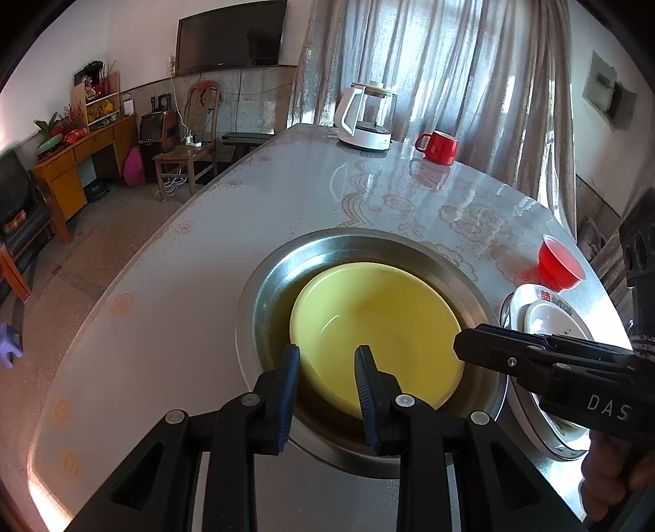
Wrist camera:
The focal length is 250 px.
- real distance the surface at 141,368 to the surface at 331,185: 348 millimetres
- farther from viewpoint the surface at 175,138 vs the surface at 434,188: The surface at 175,138
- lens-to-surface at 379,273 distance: 184 millimetres
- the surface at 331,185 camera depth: 371 millimetres
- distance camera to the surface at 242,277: 219 millimetres
